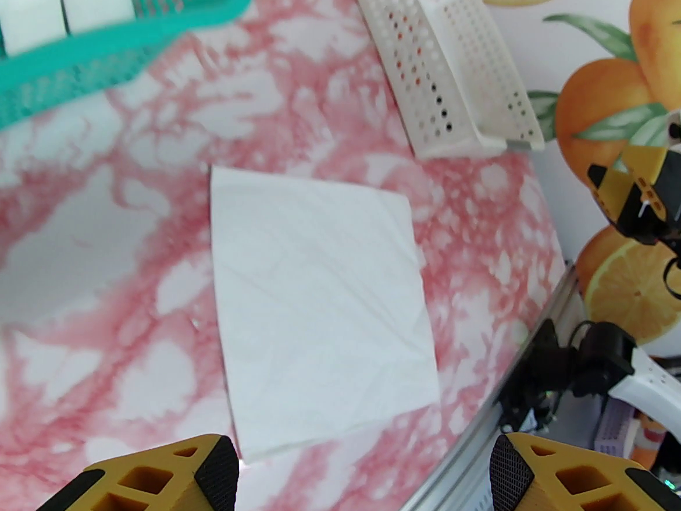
> Need the left-right offset of the napkin at [327, 339] wrt the fingertips. Answer in millimetres.
14 millimetres to the left
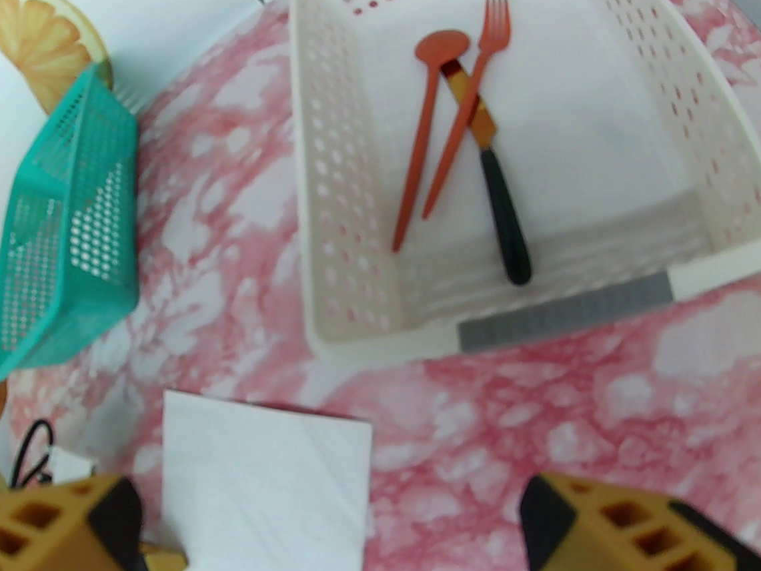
> Need the left-right offset of the fork wrt the fingertips. Answer in millimetres.
111 millimetres to the right
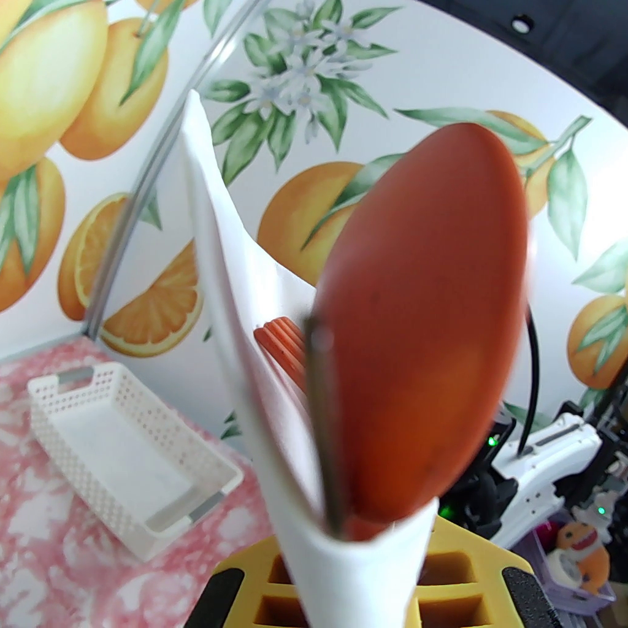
> Need the left-right offset of the glossy orange round-bowled plastic spoon wrt the fingertips. Answer in millimetres.
14 millimetres to the right
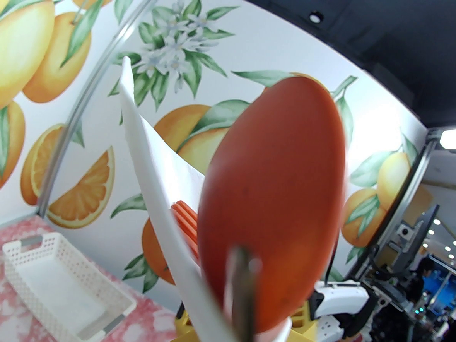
> Need the left-right offset of the glossy orange round-bowled plastic spoon wrt the fingertips. Answer in millimetres.
14 millimetres to the right
